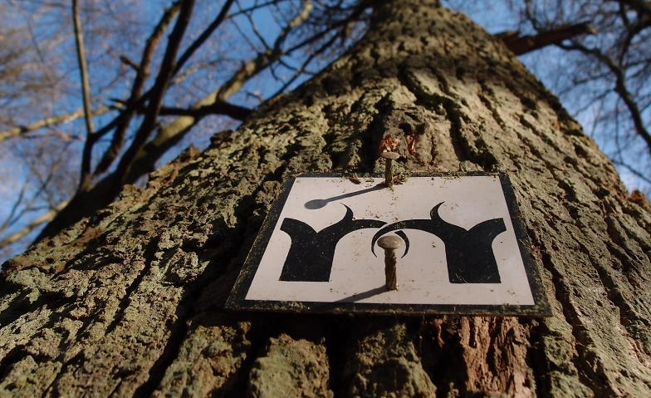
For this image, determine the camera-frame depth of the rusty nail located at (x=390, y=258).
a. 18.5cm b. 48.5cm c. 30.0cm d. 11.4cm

a. 18.5cm

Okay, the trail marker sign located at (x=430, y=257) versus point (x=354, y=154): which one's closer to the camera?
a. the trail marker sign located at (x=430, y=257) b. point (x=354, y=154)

a. the trail marker sign located at (x=430, y=257)

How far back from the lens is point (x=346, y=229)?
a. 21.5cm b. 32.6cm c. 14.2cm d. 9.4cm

a. 21.5cm

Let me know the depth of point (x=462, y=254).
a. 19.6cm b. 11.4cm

a. 19.6cm

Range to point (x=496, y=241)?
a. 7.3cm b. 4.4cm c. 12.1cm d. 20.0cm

d. 20.0cm

